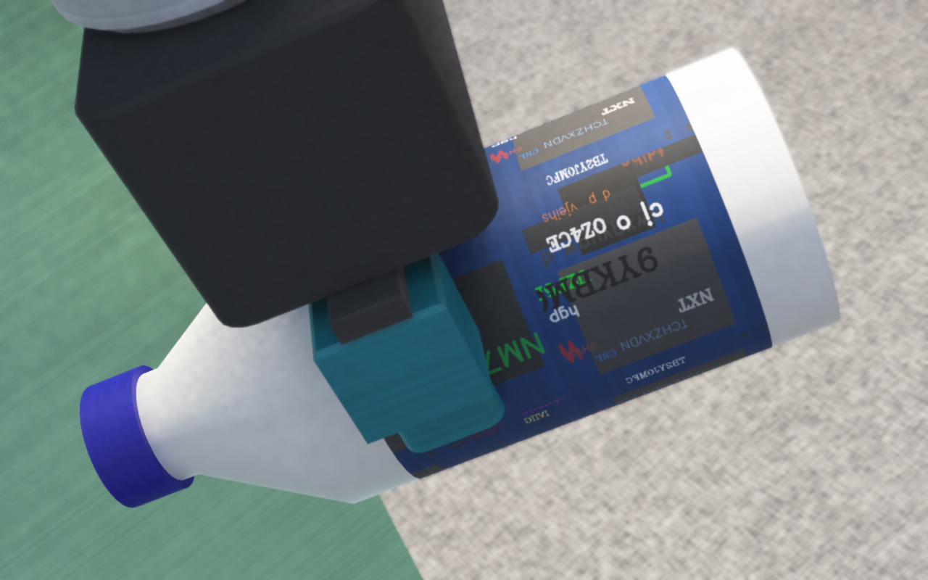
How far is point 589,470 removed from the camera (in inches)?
58.76

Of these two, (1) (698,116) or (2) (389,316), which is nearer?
(2) (389,316)

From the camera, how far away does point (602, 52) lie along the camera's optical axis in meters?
2.024

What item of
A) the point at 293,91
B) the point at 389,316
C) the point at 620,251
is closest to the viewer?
the point at 293,91

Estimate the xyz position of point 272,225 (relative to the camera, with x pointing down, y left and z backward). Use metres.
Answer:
(-0.011, 0.032, -0.237)

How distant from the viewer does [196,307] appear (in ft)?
1.277

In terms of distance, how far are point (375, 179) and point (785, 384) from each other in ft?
4.332

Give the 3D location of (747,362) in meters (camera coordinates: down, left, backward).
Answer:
(0.079, -0.307, -1.537)

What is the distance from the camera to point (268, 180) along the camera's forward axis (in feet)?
0.759

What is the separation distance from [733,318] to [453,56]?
77 mm

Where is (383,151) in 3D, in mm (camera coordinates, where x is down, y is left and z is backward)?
(-23, 13, -231)

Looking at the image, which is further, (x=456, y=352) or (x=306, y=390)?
(x=306, y=390)

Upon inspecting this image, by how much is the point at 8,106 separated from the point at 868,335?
51.37 inches

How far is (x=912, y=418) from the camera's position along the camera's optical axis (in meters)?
1.424

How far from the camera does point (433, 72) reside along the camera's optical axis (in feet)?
0.750

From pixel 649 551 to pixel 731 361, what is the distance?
3.711ft

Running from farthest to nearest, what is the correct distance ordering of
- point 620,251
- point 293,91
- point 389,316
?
point 620,251
point 389,316
point 293,91

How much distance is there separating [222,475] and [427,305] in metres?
0.090

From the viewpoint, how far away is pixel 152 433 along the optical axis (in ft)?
1.025

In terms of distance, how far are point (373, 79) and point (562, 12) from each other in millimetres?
1949

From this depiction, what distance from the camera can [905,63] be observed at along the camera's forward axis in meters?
1.819

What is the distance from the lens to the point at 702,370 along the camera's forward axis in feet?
0.989
